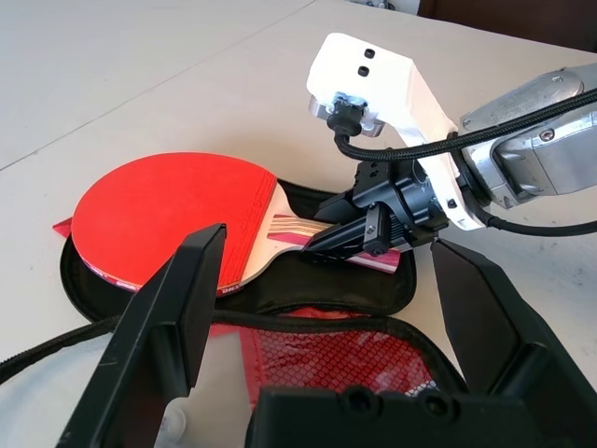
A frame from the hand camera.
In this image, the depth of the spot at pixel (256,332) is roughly 25.3 centimetres.
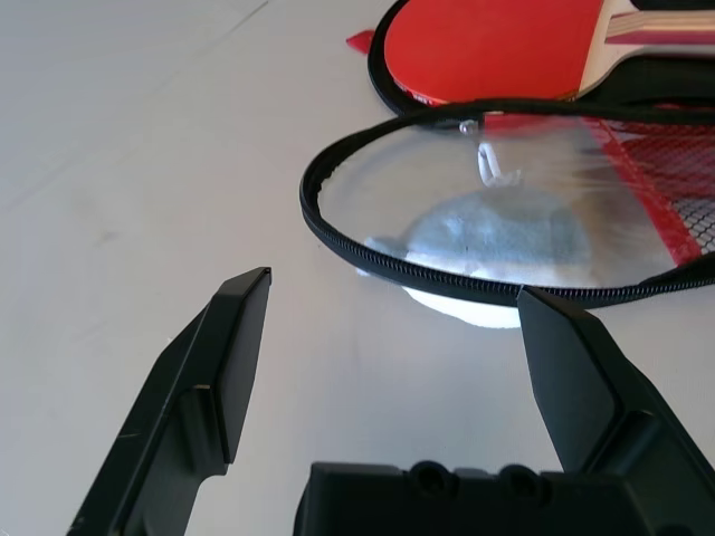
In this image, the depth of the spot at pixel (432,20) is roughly 33.3 centimetres.
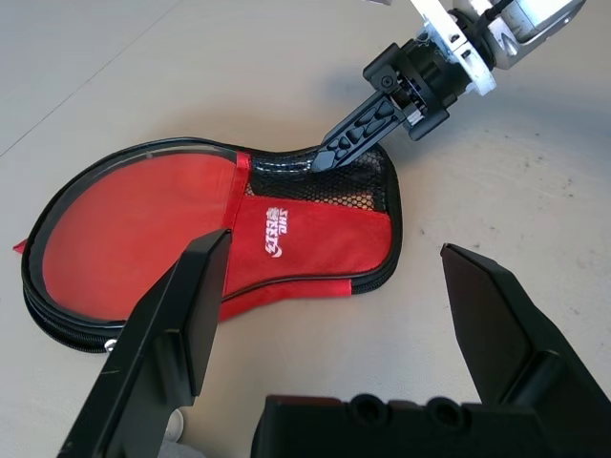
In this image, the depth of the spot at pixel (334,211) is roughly 27.8 centimetres.
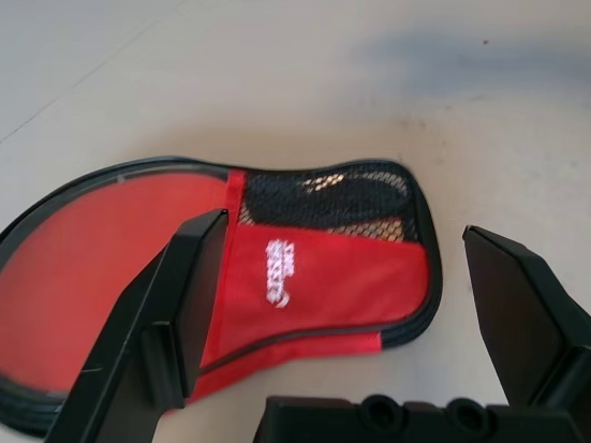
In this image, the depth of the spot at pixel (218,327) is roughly 23.5 centimetres.
